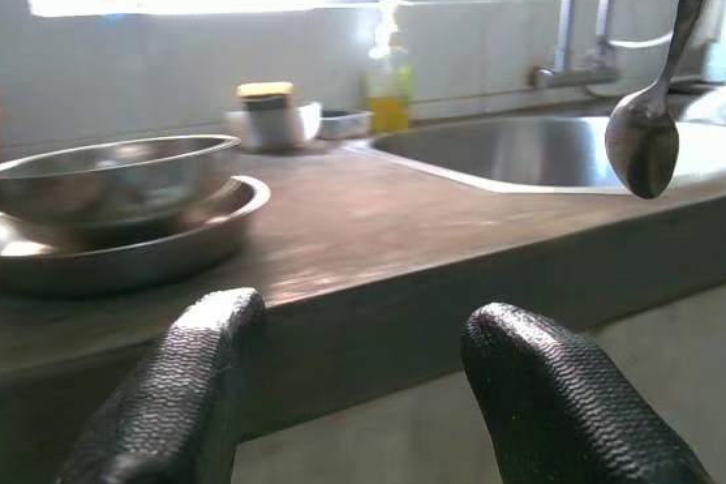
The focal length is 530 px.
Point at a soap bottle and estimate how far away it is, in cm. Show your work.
Location: (386, 73)
Opposite edges: (388, 1), (388, 132)
Size in the image = 132 - 1 = 131 px
Real size ≈ 18.5 cm
Depth = focal length * real size / size in the image = 530 * 18.5 / 131 = 74.8 cm
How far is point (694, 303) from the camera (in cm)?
40.2
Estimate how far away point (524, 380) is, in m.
0.079
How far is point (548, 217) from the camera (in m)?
0.354
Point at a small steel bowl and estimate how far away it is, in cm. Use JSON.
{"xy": [137, 181], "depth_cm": 25.7}
